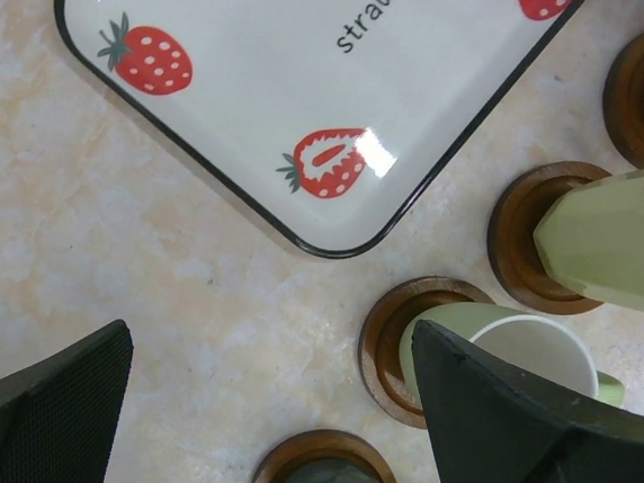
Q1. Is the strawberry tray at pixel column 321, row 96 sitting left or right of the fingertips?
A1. right

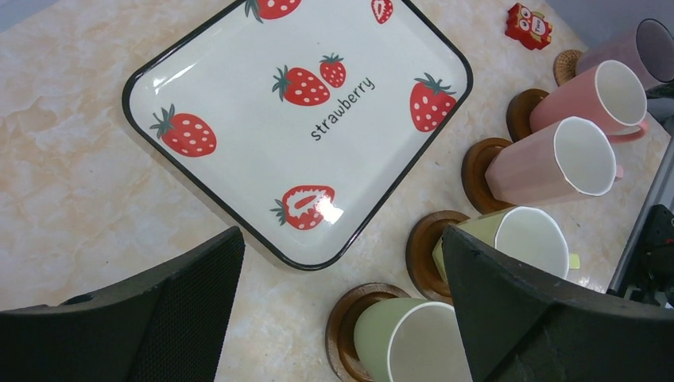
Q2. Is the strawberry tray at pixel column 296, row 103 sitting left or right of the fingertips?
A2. left

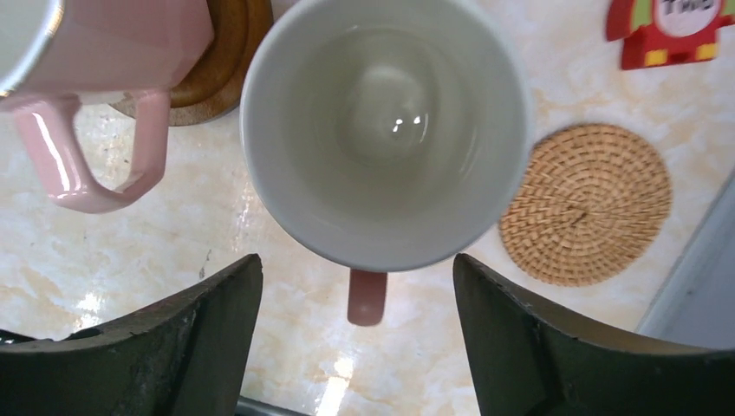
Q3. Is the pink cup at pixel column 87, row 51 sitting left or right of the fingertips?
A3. left

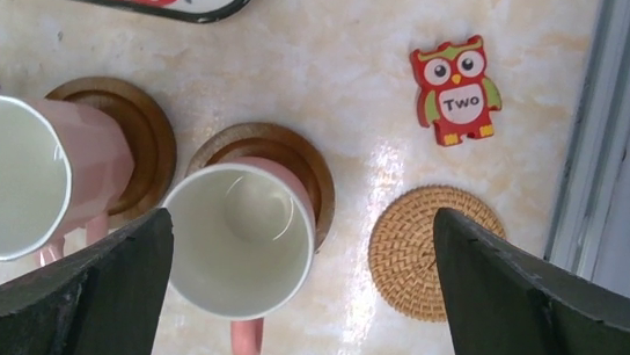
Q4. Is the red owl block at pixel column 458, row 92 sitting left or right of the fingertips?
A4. right

